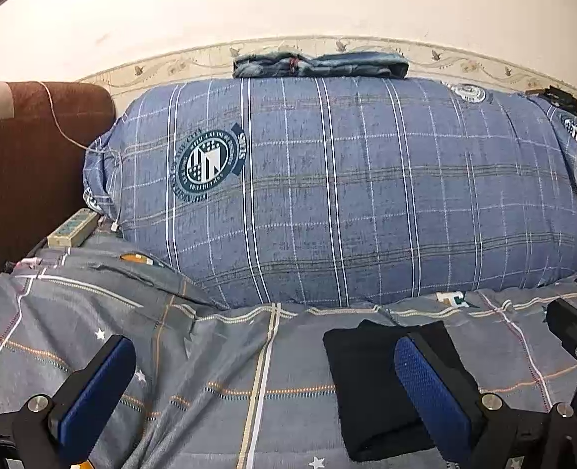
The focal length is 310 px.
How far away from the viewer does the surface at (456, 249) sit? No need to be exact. Looks like 56 centimetres.
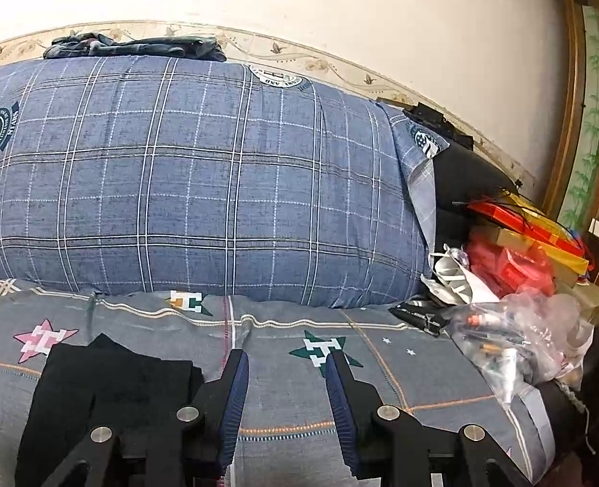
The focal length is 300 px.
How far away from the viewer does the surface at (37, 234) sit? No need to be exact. Looks like 36 centimetres.
